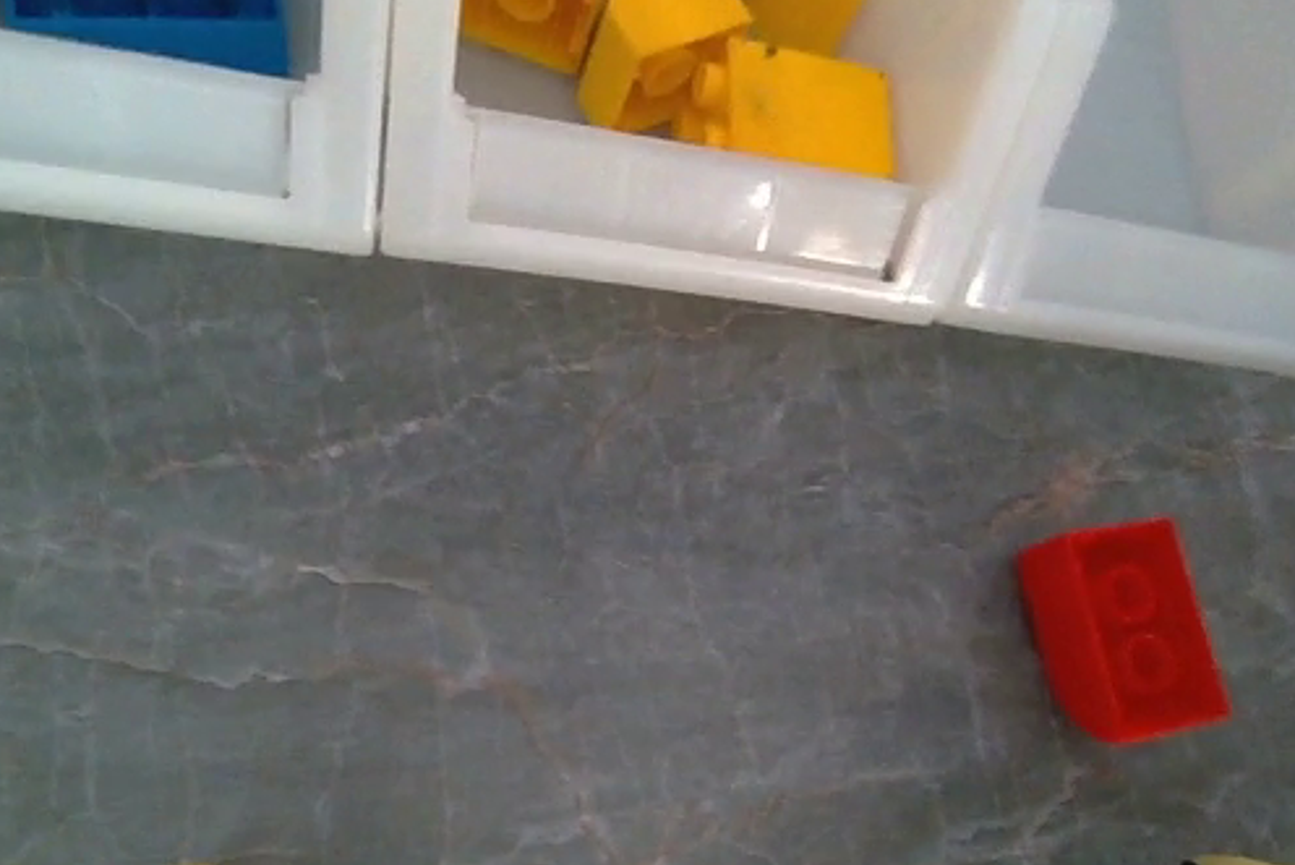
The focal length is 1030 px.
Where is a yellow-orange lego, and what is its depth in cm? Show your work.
Pixel: (784, 103)
Endpoints: (695, 87), (888, 122)
Size in the image = √((888 - 695)² + (122 - 87)²) = 196 px
Actual size ≈ 4.4 cm
Depth = focal length · actual size / size in the image = 1030 · 4.4 / 196 = 23.1 cm
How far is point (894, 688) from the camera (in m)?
0.233
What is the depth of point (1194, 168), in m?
0.304
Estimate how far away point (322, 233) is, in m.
0.186
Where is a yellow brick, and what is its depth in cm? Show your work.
Pixel: (674, 11)
Endpoints: (606, 10), (722, 47)
Size in the image = √((722 - 606)² + (47 - 10)²) = 122 px
Actual size ≈ 2.7 cm
Depth = focal length · actual size / size in the image = 1030 · 2.7 / 122 = 22.8 cm
